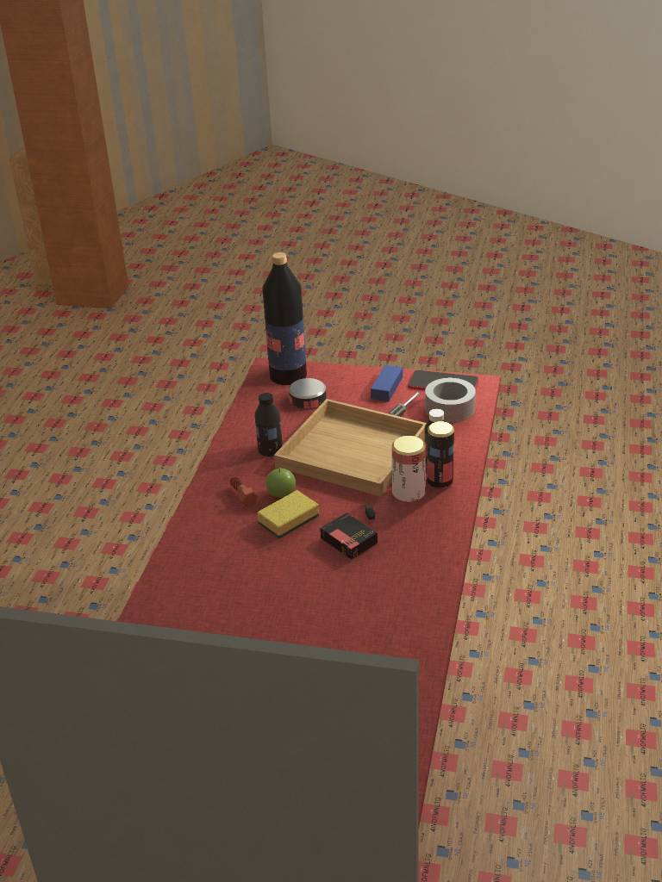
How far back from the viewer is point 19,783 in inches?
66.67

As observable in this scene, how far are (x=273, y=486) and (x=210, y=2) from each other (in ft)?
12.88

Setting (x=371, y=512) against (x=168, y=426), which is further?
(x=168, y=426)

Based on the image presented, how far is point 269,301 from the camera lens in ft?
8.41

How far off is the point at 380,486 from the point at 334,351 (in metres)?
2.08

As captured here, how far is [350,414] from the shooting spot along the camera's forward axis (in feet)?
8.35

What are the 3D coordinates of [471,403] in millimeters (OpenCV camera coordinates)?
(307, -82, 2515)

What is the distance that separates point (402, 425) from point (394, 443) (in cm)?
24.4

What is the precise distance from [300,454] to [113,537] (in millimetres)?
1219

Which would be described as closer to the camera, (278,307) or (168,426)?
(278,307)

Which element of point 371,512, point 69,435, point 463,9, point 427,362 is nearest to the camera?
point 371,512

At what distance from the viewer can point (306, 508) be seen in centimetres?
224.2

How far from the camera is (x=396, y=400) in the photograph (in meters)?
2.60

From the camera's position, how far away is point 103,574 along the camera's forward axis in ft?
10.95

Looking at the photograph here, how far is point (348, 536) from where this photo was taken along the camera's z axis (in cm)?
217.2

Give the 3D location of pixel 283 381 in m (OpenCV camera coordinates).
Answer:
(-0.112, -0.138, 2.674)

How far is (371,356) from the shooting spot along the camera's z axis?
4.29 meters
